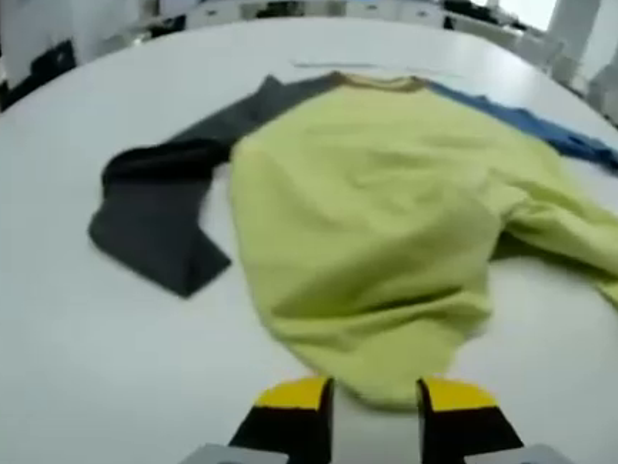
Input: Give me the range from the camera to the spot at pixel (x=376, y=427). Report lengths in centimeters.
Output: 11.2
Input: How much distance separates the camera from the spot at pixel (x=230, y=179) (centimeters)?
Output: 22.8
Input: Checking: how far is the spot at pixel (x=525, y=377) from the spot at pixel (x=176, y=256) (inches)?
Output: 8.4
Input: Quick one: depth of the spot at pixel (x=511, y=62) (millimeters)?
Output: 635
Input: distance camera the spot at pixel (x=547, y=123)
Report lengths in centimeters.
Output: 33.4
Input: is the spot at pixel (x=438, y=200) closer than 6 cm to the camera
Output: No.
